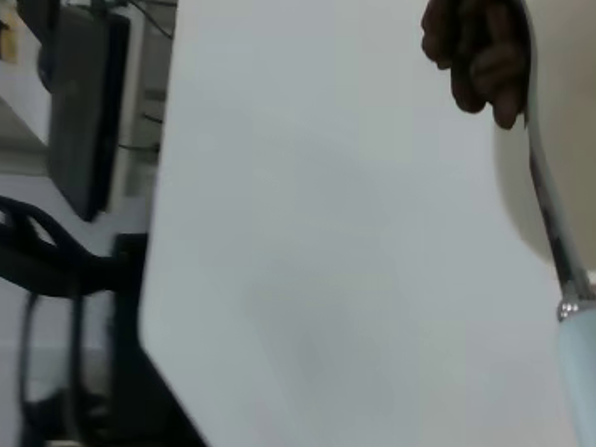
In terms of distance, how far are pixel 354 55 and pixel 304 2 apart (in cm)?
7.6

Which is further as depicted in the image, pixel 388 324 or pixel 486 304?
pixel 388 324

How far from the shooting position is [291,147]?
581mm

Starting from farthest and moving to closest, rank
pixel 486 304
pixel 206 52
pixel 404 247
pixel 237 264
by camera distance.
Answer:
pixel 206 52 → pixel 237 264 → pixel 404 247 → pixel 486 304

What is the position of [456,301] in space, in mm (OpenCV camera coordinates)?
(64, 32, 414)

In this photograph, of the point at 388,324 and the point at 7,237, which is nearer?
the point at 388,324

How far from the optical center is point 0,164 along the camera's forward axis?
2924 millimetres

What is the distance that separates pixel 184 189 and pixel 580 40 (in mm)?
553

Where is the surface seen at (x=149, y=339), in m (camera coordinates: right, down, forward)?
(-0.123, 0.096, 0.835)

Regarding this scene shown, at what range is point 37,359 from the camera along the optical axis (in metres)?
3.023

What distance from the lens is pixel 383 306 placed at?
469 mm

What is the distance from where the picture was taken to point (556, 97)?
0.238 metres

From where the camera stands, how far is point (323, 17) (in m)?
0.552

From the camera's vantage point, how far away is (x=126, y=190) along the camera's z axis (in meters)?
1.306

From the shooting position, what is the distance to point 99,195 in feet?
4.281

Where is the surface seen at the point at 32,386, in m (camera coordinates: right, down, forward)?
(-0.811, 0.497, 3.045)

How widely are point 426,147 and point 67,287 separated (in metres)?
1.791

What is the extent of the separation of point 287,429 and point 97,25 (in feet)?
2.751

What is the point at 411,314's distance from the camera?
1.464ft

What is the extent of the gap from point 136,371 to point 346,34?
1.595 meters

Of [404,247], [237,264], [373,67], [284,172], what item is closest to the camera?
[404,247]

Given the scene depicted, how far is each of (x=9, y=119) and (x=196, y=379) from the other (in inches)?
93.62

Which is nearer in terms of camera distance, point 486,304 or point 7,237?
point 486,304
